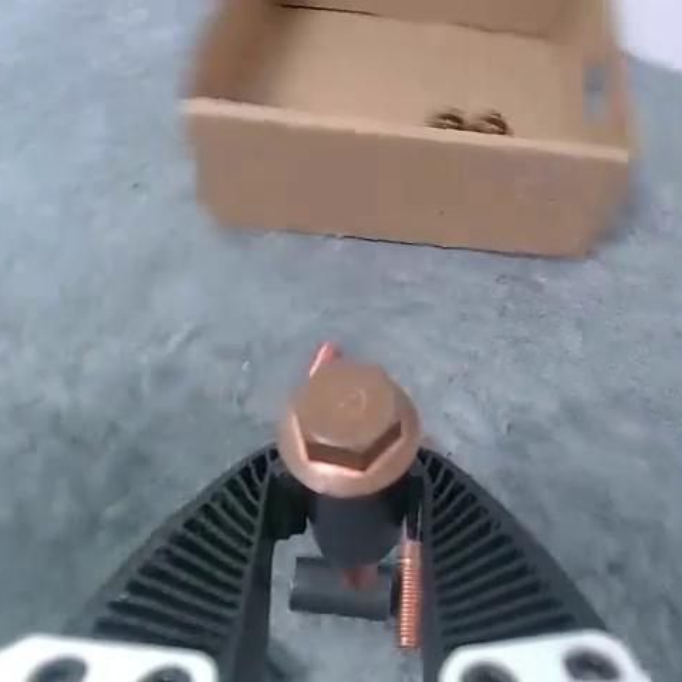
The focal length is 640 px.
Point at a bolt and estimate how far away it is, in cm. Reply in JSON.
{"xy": [347, 405], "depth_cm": 10.6}
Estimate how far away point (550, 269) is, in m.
0.316
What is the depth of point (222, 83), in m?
0.324
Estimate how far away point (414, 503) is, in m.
0.118
